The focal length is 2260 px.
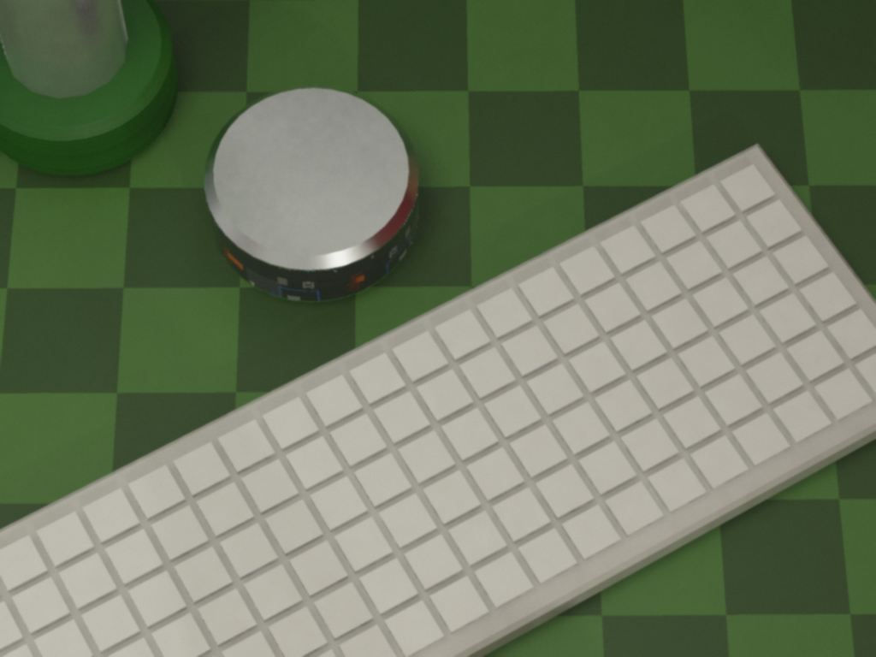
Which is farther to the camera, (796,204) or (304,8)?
(304,8)

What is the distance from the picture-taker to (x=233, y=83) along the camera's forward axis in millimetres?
952

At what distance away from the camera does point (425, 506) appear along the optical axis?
0.851m

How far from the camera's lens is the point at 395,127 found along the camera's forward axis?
90.3 cm

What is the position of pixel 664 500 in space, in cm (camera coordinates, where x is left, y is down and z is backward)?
(-8.5, 6.5, -84.9)

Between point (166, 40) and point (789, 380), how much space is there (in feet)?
0.939

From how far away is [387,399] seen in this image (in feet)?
2.857

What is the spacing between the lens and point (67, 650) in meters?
0.821

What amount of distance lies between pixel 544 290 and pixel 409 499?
10.3 cm

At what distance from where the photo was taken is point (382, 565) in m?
0.837

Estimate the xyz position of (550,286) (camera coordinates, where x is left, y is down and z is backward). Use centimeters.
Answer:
(-4.4, -1.7, -89.0)

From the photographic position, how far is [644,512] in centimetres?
84.7

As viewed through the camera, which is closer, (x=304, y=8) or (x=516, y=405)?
(x=516, y=405)

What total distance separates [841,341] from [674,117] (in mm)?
128

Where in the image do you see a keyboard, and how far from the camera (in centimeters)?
[478, 451], 85.8 centimeters

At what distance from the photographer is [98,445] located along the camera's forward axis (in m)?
0.876

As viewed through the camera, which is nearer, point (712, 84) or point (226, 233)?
point (226, 233)

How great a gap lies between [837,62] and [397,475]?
271 mm
